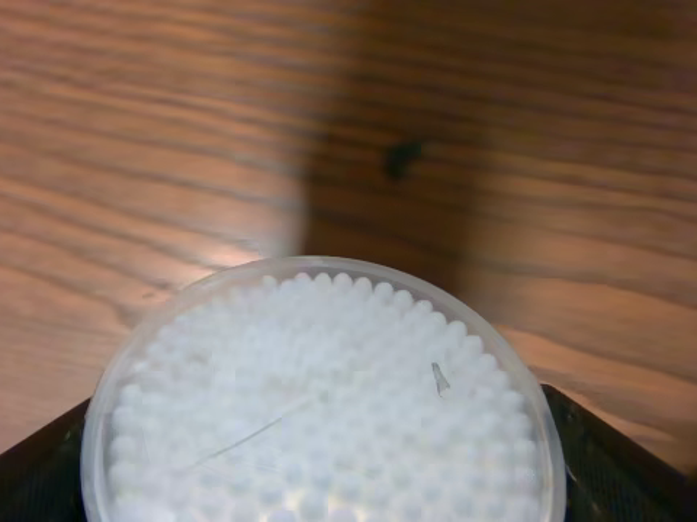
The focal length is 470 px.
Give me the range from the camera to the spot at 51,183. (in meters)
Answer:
0.166 meters.
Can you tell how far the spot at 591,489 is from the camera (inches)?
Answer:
3.1 inches.
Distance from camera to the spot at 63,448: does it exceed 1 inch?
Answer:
Yes.
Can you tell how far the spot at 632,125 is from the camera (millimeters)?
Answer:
147 millimeters.
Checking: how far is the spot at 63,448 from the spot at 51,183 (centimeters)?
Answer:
12.3 centimeters.
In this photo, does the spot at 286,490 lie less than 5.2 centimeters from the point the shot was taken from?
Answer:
No.
